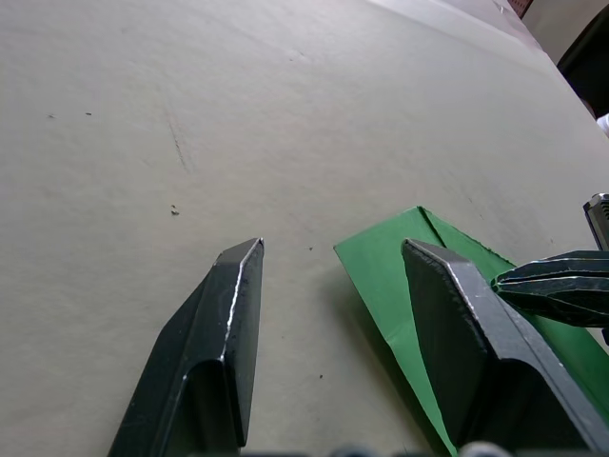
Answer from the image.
Q1. Does point (49, 168) appear deeper in the image than point (301, 225)? Return a boolean.
A1. False

Q2. the camera and point (19, 394) more than 4.6 centimetres apart? Return a boolean.
A2. True

Q3. Which is the more faraway one, point (23, 92) or point (78, 31)?
A3. Point (78, 31)

Q4. distance from camera to point (285, 55) (cm)?
A4. 18.1 centimetres

Q5. Distance of point (395, 216) relative to point (49, 168) (cm)?
A5. 12.3 centimetres

